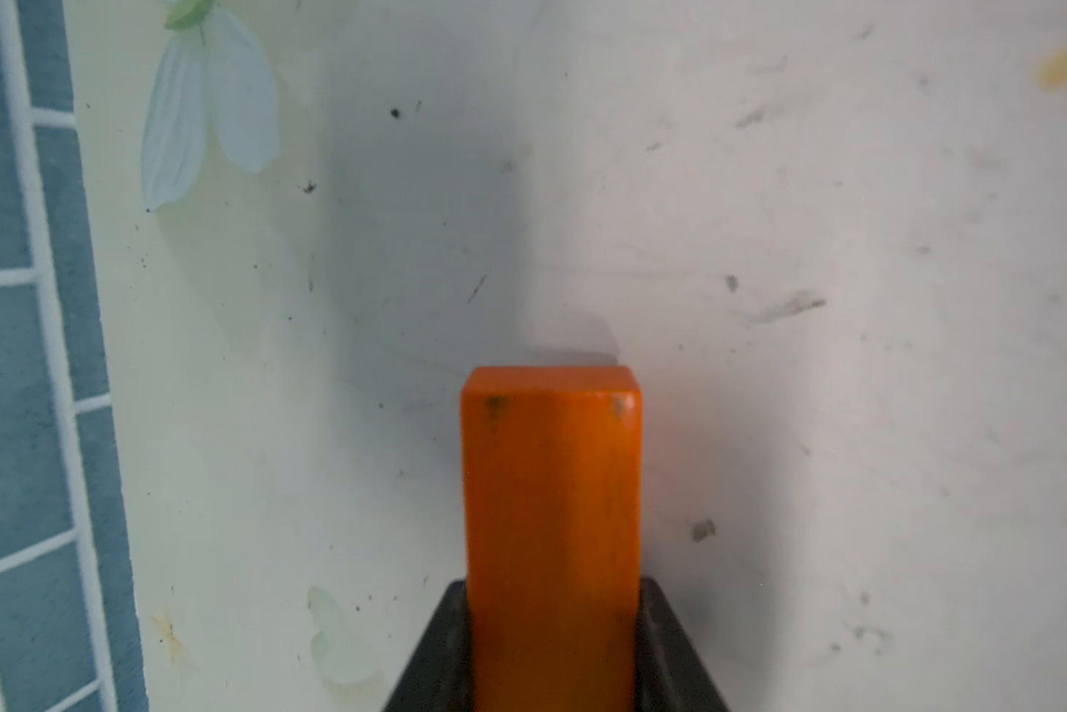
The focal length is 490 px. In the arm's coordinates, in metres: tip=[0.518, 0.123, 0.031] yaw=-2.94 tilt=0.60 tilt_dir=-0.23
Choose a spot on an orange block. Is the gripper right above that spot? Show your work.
Orange block: pixel (552, 422)
Spot straight below the gripper: (543, 597)
Gap right in the image ≈ 0.007 m
Gap up in the image ≈ 0.039 m
Image right, in the arm's axes = (cos(yaw), sin(yaw)) = (cos(-2.94), sin(-2.94)) = (-0.980, -0.200)
Image up, in the arm's axes = (-sin(yaw), cos(yaw)) = (0.200, -0.980)
Move = gap right × image right + gap up × image up = 0.007 × (-0.980, -0.200) + 0.039 × (0.200, -0.980) = (0.001, -0.040) m
Goal = tip + move = (0.518, 0.123) + (0.001, -0.040) = (0.519, 0.083) m
Length of the move = √(0.001² + (-0.040)²) = 0.040 m
Lined up (within 0.02 m)? 0.040 ≥ 0.02, so no
